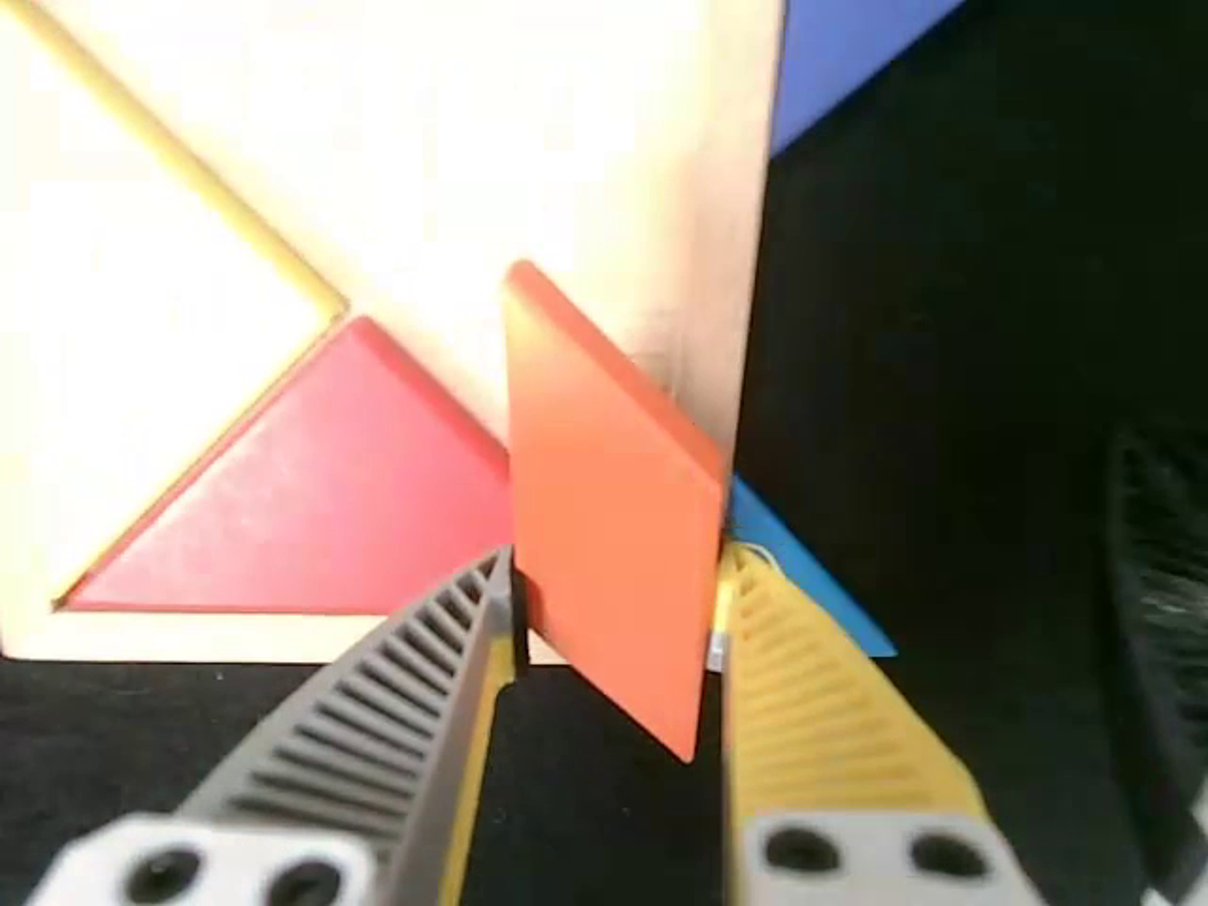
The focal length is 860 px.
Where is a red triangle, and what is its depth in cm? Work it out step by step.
Position in the image: (359, 486)
Edges: (210, 452), (371, 612)
Size in the image = √((371 - 210)² + (612 - 452)²) = 227 px
True size ≈ 3.6 cm
Depth = focal length · true size / size in the image = 860 · 3.6 / 227 = 13.6 cm
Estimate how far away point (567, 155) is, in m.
0.12
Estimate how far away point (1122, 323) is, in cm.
14.0
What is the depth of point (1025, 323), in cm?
13.9
